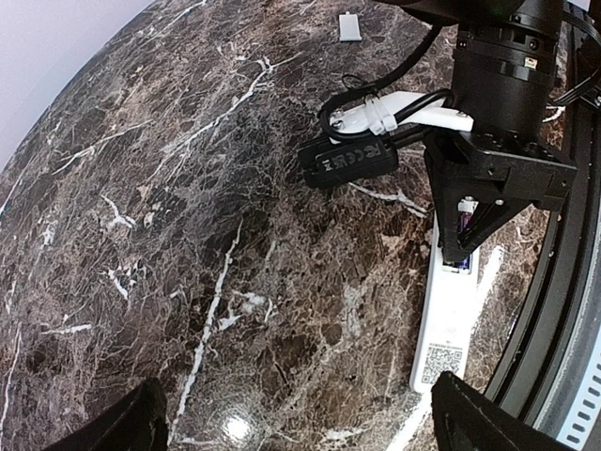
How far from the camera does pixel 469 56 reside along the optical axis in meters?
0.131

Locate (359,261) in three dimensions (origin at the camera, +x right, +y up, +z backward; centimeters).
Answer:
(5.2, -2.7, -24.6)

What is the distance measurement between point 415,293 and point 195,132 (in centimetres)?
26.5

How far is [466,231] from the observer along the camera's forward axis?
201mm

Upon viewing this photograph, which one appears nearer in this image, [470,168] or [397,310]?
[470,168]

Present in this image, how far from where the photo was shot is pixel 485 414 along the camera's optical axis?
0.061 m

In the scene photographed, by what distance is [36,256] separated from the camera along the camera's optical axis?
0.308 m

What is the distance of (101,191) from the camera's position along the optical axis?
32.0 cm

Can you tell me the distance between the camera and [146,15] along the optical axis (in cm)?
46.6

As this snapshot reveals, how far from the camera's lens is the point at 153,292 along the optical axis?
10.44 inches

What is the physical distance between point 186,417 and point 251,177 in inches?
8.57

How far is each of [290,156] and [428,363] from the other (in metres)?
0.208

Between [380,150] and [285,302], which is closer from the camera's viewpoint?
[380,150]

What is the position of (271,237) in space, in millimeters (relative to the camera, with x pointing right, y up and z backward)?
(-17, -9, -266)

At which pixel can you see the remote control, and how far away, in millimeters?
(450, 319), 198 millimeters

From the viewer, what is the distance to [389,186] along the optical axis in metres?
0.264

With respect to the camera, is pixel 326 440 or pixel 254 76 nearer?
pixel 326 440

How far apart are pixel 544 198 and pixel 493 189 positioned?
31mm
